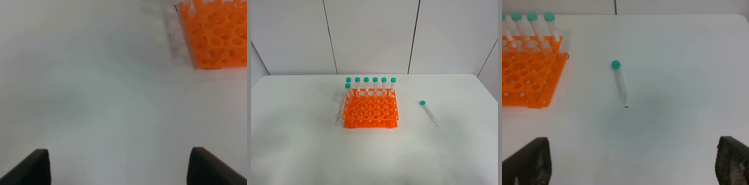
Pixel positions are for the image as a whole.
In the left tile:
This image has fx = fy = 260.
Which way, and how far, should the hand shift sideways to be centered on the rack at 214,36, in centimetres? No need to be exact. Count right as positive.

16

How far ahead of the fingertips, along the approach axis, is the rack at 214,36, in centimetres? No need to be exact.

32

